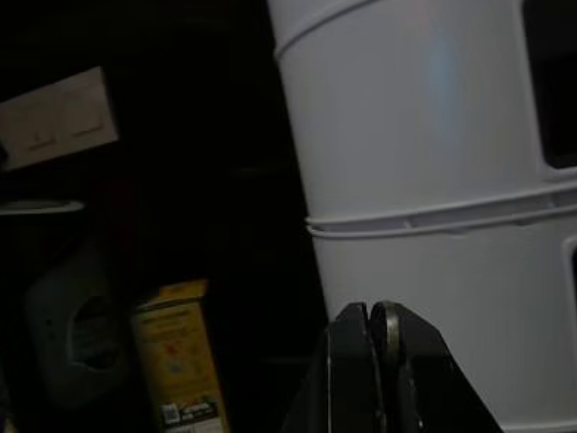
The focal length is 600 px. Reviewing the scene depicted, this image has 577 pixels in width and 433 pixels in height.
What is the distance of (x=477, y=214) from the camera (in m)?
0.287

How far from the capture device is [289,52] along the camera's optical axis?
353mm

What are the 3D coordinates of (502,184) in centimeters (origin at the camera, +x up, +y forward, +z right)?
(1.5, 28.2, 10.3)

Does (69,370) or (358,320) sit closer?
(358,320)

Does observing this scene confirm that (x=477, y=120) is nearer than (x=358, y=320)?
No

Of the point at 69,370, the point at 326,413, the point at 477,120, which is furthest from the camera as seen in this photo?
the point at 69,370

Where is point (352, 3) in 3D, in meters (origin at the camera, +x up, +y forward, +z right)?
(0.107, 0.303, 0.032)

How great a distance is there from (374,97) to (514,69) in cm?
6.9

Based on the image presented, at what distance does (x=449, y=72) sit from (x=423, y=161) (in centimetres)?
4.4

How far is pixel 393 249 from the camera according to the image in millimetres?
310

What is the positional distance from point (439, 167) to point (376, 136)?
37 millimetres

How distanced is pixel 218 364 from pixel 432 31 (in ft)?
1.427

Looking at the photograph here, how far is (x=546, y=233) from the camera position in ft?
0.924

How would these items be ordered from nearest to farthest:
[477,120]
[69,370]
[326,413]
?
[326,413] < [477,120] < [69,370]

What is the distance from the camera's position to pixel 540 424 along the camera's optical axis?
0.291m

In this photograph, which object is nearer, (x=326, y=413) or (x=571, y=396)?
(x=326, y=413)

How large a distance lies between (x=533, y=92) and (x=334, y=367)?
23.7 centimetres

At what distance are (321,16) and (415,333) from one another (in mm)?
261

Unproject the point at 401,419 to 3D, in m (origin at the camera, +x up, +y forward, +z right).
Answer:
(-0.026, 0.075, 0.015)

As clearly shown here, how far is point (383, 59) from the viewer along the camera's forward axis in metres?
0.298

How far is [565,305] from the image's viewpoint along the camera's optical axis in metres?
0.284

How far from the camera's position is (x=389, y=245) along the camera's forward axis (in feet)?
1.020

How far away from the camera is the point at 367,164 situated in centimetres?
31.4
